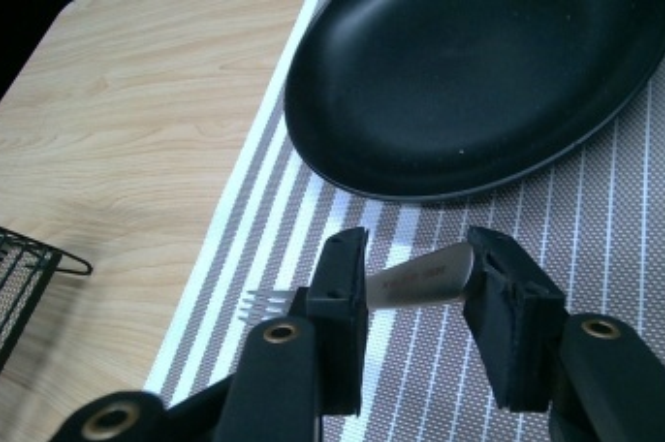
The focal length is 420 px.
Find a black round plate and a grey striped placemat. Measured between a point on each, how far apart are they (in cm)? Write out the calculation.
Black round plate: at (448, 92), depth: about 23.5 cm
Grey striped placemat: at (654, 220), depth: about 17.1 cm
Difference across the image: about 10.4 cm
Depth difference = 23.5 - 17.1 = 6.4 cm
Straight-line distance = sqrt(difference across the image^2 + depth difference^2) = sqrt(10.4^2 + 6.4^2) = 12.2 cm
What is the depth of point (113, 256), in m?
0.316
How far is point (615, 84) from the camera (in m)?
0.183
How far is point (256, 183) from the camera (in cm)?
28.2
